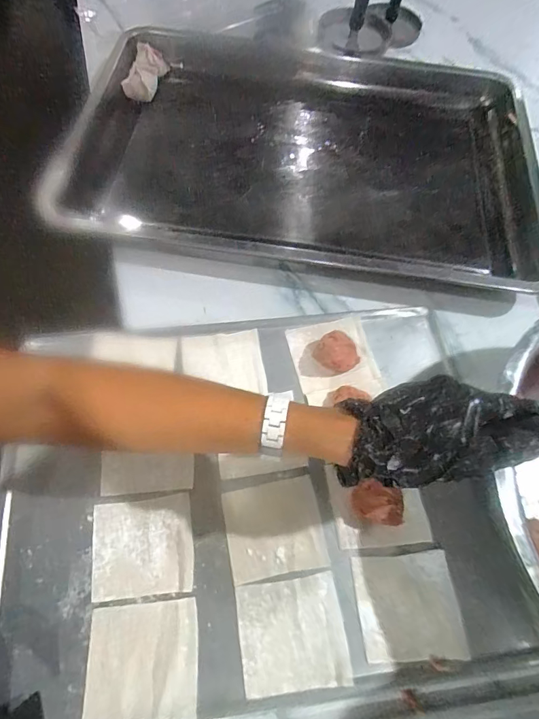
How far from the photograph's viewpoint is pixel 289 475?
40.1 cm

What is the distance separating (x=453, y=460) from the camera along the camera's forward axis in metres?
0.265

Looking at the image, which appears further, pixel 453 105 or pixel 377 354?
pixel 453 105

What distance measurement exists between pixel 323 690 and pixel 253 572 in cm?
9.7

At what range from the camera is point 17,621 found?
334mm

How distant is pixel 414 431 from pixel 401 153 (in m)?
0.481

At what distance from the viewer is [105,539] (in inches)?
14.32

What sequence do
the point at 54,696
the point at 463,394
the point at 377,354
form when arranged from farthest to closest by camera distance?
the point at 377,354
the point at 54,696
the point at 463,394

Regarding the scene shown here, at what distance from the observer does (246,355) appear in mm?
436

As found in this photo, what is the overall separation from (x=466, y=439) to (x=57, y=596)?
33.9 centimetres

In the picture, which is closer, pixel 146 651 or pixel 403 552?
pixel 146 651

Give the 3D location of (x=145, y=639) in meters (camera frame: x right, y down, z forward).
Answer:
(-0.100, 0.223, 0.341)

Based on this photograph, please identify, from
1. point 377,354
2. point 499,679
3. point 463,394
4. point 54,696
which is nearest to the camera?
point 463,394

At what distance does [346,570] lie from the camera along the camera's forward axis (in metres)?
0.375

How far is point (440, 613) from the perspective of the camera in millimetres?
368

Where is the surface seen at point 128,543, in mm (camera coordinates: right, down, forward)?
(-124, 159, 365)

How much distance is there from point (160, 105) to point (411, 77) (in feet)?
1.247

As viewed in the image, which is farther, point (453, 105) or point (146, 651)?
point (453, 105)

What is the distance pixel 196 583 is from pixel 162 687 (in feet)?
0.233

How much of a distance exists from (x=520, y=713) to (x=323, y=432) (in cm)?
28.4

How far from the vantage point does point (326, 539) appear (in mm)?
382

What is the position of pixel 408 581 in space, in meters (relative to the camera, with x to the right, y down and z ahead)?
(0.118, 0.189, 0.375)

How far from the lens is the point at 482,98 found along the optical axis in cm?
60.9
